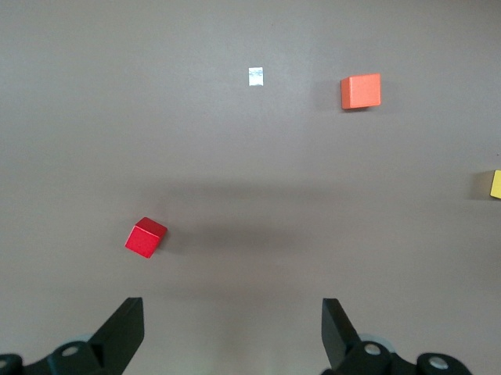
[request] Seen by the camera, which item is not farther left, the deep red cube at (145, 237) or the orange-red cube at (361, 91)? Return JSON.
[reply] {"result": "the orange-red cube"}
[request] Which direction, right or left as seen by the camera, moves the deep red cube at (145, 237) horizontally farther from the orange-red cube at (361, 91)? Return JSON.
[reply] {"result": "left"}
[request] If the items were numbered upward starting from the bottom of the picture, which of the deep red cube at (145, 237) or the orange-red cube at (361, 91) gets the larger number? Return JSON.
[reply] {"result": "the orange-red cube"}
